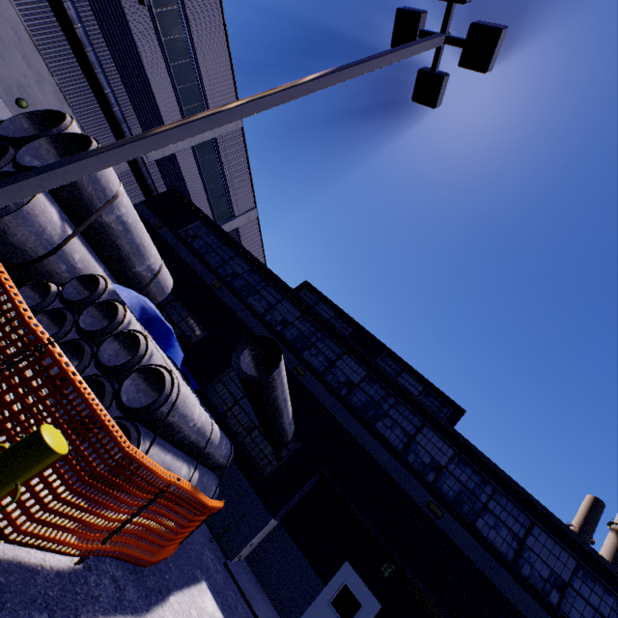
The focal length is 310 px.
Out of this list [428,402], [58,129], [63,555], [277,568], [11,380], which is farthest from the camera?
[428,402]

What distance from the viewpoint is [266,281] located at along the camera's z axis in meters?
15.1

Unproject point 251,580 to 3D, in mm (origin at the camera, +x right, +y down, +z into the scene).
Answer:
(-1730, 8185, 9305)

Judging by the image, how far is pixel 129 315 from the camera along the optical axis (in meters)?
6.94

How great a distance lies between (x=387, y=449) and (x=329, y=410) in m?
2.29

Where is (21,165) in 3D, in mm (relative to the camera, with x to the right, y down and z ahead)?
(-7045, -3517, 7578)

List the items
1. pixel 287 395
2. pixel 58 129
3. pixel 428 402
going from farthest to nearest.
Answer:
pixel 428 402 → pixel 58 129 → pixel 287 395

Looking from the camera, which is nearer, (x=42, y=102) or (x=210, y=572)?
(x=210, y=572)

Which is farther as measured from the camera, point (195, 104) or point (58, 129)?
point (195, 104)

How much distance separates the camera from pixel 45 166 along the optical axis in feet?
11.2

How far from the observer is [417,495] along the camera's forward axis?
9570 mm

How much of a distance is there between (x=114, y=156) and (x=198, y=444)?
6383 mm

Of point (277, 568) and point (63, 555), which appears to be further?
point (277, 568)

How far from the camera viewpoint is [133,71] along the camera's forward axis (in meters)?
17.1

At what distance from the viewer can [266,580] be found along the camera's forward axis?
9930mm

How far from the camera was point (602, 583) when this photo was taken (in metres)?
8.43

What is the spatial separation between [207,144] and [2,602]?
82.2ft

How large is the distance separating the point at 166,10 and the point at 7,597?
2376cm

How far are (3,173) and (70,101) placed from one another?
1259 cm

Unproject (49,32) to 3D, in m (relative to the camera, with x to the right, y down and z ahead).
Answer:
(-11.95, -12.75, 14.24)

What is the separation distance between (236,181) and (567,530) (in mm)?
27594

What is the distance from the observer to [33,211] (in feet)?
22.9

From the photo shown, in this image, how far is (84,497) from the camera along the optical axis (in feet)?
10.2
